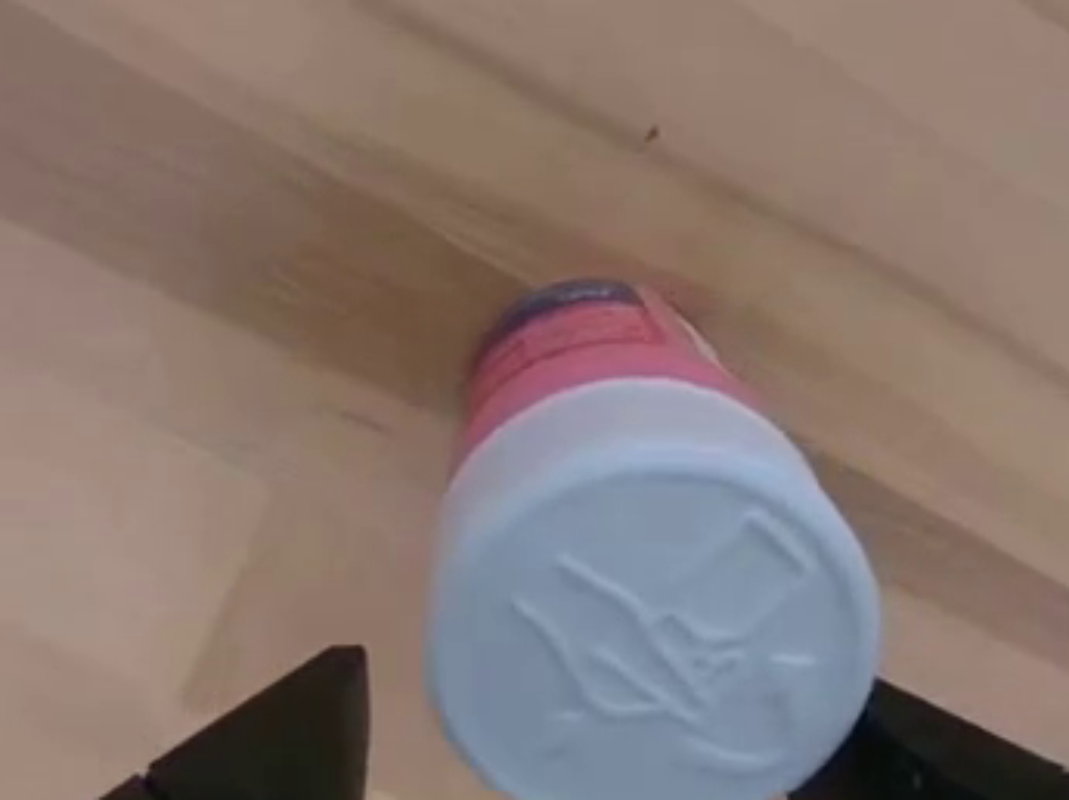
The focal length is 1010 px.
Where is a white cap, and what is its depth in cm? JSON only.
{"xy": [658, 603], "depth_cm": 7.6}
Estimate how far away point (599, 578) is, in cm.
7.6
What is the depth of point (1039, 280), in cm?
15.1
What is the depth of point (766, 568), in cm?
7.6
